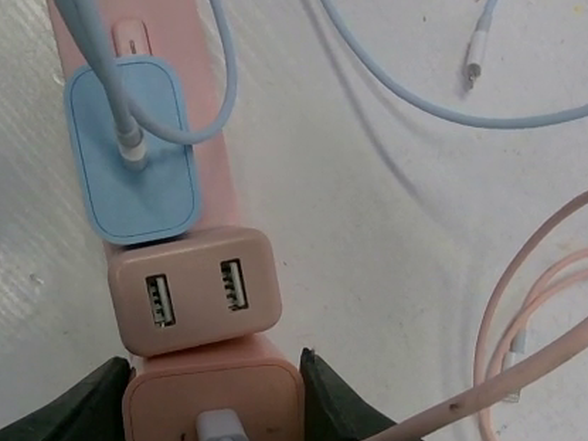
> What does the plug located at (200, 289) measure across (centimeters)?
around 2.4 cm
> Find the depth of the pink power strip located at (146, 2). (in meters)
around 0.159 m
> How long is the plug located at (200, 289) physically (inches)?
around 1.5 in
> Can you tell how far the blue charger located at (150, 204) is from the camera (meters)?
around 0.126 m
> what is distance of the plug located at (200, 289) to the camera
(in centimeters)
around 12.6 cm
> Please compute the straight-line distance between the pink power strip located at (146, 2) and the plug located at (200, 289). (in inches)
around 3.6 in
